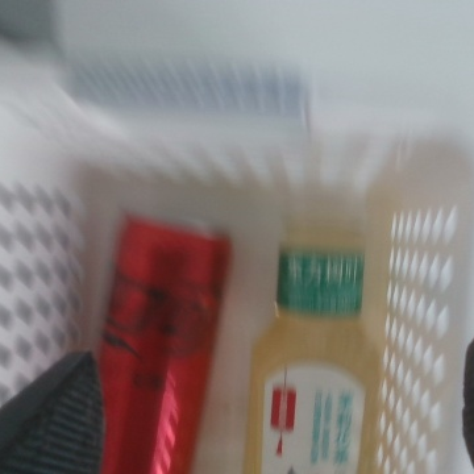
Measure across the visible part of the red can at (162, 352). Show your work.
Actual size ≈ 5.0 cm
Edges: (101, 341), (209, 361)
Apparent size = √((209 - 101)² + (361 - 341)²) = 110 px
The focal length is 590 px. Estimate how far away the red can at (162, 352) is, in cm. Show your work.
Depth = focal length · actual size / apparent size = 590 · 5.0 / 110 = 26.8 cm
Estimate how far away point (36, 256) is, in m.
0.259
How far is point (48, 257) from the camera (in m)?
0.269
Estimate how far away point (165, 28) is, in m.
0.316
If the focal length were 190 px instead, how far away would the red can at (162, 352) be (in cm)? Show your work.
Depth = focal length · actual size / apparent size = 190 · 5.0 / 110 = 8.6 cm
